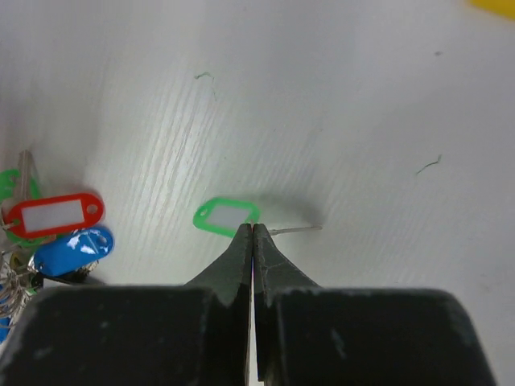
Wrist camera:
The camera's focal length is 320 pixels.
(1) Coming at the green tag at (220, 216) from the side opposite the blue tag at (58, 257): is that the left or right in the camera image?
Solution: right
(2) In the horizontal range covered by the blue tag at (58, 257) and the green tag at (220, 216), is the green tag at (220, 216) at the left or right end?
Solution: right
